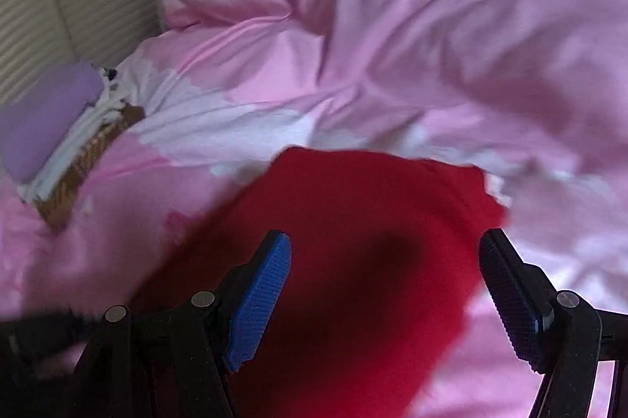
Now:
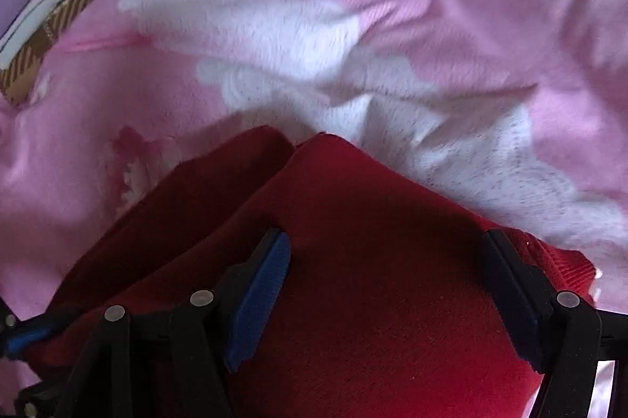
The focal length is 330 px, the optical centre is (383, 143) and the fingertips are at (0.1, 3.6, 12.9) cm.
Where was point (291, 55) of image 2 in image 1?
[272, 148]
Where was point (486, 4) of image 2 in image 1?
[391, 77]
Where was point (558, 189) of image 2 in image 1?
[449, 157]
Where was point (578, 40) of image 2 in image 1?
[453, 72]
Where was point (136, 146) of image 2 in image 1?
[176, 233]
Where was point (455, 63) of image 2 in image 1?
[375, 118]
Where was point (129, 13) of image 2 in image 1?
[150, 145]
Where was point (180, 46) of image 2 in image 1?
[195, 160]
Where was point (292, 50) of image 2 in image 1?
[272, 145]
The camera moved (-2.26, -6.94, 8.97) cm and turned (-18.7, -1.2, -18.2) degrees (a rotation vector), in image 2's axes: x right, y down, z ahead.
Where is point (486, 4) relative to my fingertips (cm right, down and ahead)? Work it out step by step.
In image 1: (391, 77)
Lens distortion: too large to triangulate
Estimated depth ≈ 23.1 cm
Right of the camera ≈ 8.0 cm
Down from the camera ≈ -10.8 cm
Offset = (right, down, depth) − fingertips = (8.0, -10.8, 23.1) − (0.1, 3.6, 12.9) = (7.9, -14.4, 10.2) cm
Between the fingers? no
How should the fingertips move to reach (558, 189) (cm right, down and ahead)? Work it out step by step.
In image 1: (449, 157)
Lens distortion: noticeable, but triangulation still works here
Without the rotation = (449, 157) rotated by (18.7, 1.2, 18.2) degrees = (468, 71)
Disparity in y = 71 − 189 = -118 px
Pixels from centre = 71 − 143 = -72 px
Depth = (focal length × move down − pixels from centre × move ahead) / disparity = (330 × (-6.94) − (-72) × 8.97) / (-118) = (-2290.2 − (-645.84)) / (-118) = -1644.36 / (-118) = 13.9 cm
Right of the camera ≈ 8.2 cm
Down from the camera ≈ 2.2 cm
Offset = (right, down, depth) − fingertips = (8.2, 2.2, 13.9) − (0.1, 3.6, 12.9) = (8.1, -1.4, 1.0) cm
Between the fingers? no
